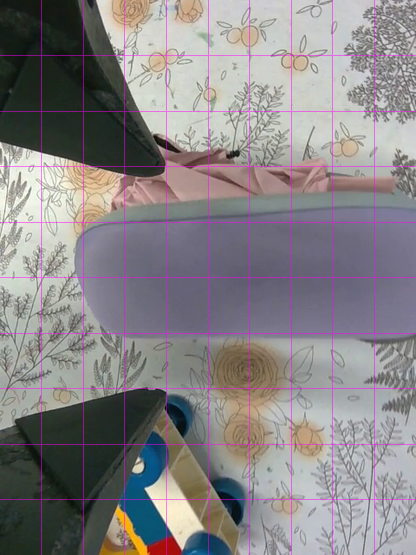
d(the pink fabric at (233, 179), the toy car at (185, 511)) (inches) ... 6.9
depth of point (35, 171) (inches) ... 10.2
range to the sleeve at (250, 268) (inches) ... 6.5
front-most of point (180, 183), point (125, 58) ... point (180, 183)
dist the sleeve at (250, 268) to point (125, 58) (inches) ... 7.0
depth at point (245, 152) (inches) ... 9.4
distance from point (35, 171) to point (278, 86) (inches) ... 6.7
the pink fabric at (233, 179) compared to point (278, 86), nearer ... pink fabric at (233, 179)
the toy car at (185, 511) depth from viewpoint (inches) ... 7.8
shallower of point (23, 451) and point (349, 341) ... point (23, 451)
